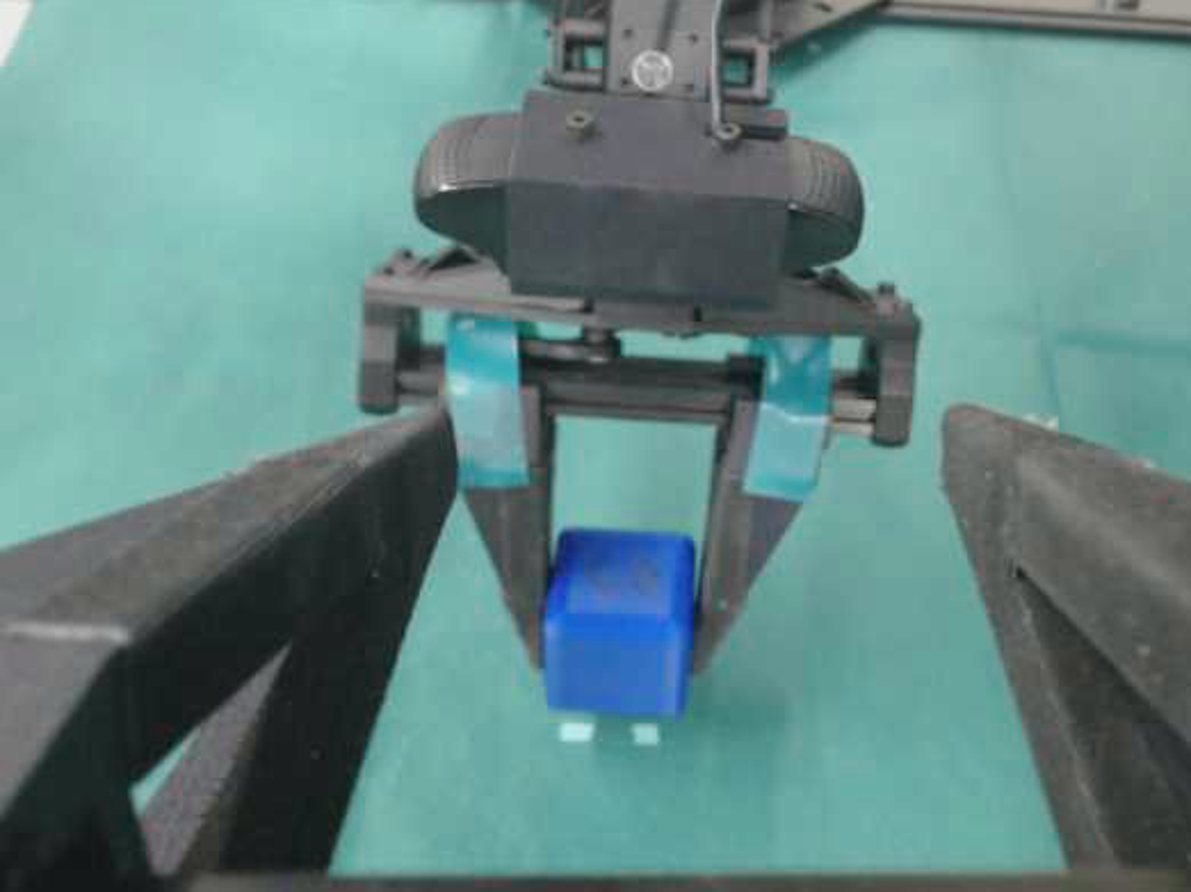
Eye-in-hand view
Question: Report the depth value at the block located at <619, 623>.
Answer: It's 14.0 in away.

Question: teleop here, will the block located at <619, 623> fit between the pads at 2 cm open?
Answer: No

